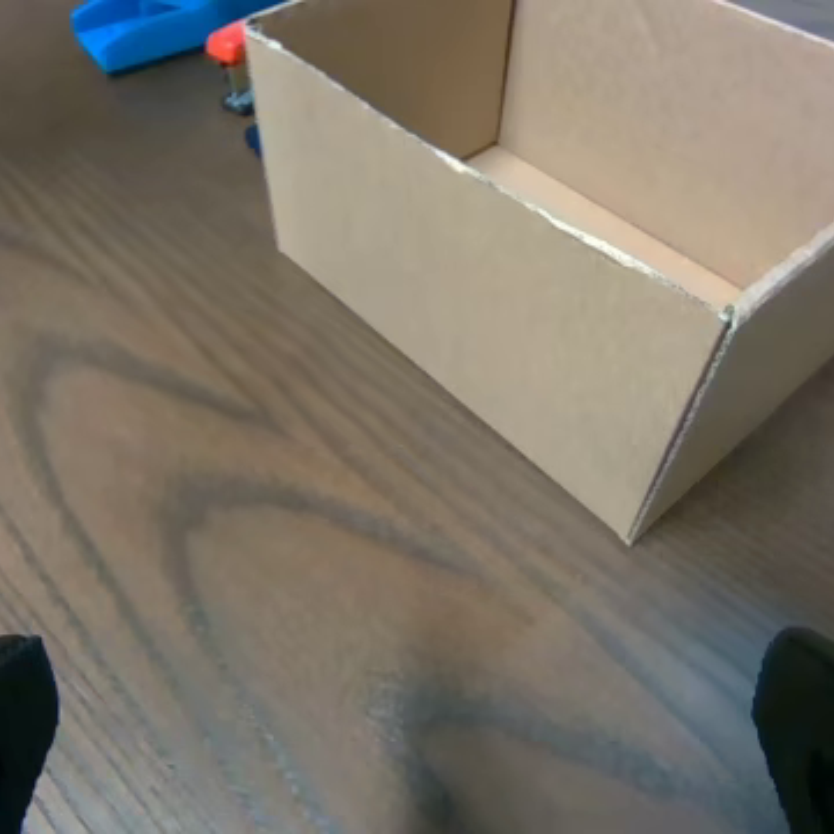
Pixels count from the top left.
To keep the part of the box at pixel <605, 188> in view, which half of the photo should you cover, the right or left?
left
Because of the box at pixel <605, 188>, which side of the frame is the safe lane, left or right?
left
